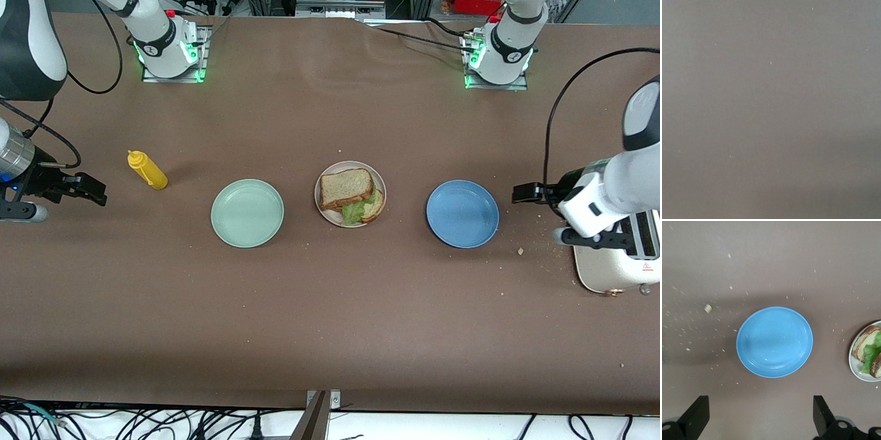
Q1. Distance of the surface at (x=833, y=7) from the lens? [cm]
A1. 46.1 centimeters

Q2. Checking: how far is the surface at (x=747, y=185) from my camera right now? [cm]
A2. 47.5 centimeters

Q3. i need the depth for the surface at (x=693, y=164)
[cm]
A3. 46.8 centimeters

Q4. Compute the norm of the vector from the surface at (x=693, y=164) to the surface at (x=669, y=43). [cm]
A4. 14.9 centimeters

Q5. What's the depth to the surface at (x=669, y=43)? [cm]
A5. 45.2 centimeters

Q6. What's the z-distance of the surface at (x=682, y=130) from the camera? [cm]
A6. 46.3 centimeters

Q7. Tell me how far into the scene the surface at (x=802, y=141) sits, measured from the camera. [cm]
A7. 47.4 centimeters

Q8. Camera distance of the surface at (x=875, y=73)? [cm]
A8. 47.2 centimeters

